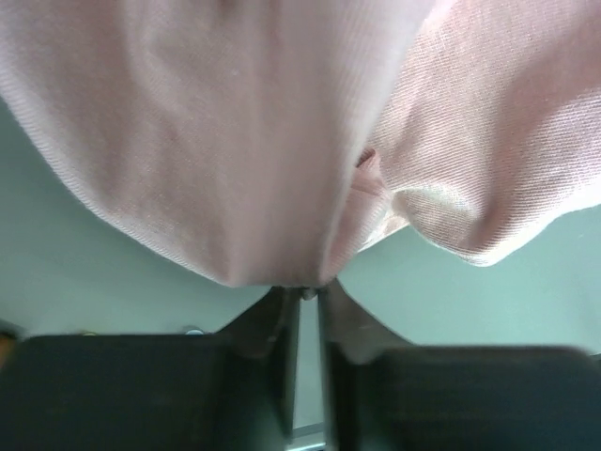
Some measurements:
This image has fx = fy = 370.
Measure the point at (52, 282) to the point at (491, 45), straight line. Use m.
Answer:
0.179 m
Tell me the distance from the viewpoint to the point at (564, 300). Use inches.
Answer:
6.4 in
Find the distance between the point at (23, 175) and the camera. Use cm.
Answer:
11.7 cm
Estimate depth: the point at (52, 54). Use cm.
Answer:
7.8 cm
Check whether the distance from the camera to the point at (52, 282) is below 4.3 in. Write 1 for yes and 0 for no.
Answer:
0
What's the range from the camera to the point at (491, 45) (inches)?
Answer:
3.3 in
